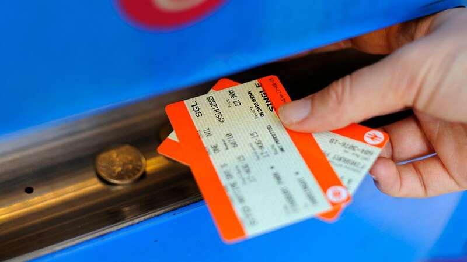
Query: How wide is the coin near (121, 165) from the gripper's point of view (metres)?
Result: 0.022
